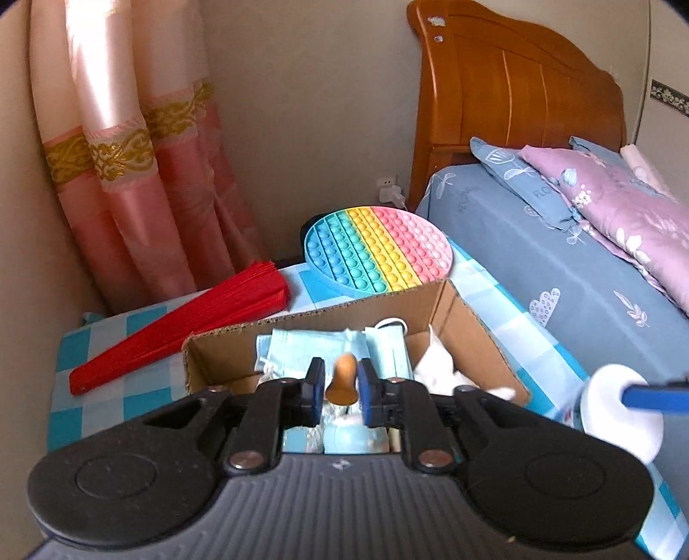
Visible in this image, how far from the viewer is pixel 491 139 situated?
38.66 inches

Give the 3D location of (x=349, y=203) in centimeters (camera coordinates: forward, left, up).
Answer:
(119.5, -2.7, 32.6)

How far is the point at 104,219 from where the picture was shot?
14.59 inches

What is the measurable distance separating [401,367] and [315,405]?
0.531 feet

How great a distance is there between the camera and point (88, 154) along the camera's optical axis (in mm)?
306

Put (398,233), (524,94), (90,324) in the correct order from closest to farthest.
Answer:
(90,324) < (398,233) < (524,94)

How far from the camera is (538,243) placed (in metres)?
0.674

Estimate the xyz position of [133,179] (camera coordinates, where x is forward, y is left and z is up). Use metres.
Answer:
(0.297, 0.240, 0.126)

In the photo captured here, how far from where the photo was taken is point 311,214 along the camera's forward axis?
1.158 meters

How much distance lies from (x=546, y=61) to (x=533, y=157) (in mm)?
667

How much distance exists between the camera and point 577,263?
2.014 ft

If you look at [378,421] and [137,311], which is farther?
[137,311]

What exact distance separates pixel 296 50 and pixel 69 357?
94.7 cm

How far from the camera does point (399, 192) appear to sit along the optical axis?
119.4 cm

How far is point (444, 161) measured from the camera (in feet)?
3.198

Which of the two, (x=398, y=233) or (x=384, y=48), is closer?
(x=398, y=233)

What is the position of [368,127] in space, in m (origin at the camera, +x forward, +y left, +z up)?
(1.017, -0.092, 0.566)

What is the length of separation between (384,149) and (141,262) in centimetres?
96.8

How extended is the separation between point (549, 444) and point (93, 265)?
1.873 feet

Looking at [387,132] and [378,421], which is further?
[387,132]

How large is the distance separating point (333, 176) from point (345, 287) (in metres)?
0.835

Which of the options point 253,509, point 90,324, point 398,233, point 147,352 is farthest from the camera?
point 398,233

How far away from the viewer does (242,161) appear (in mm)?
923
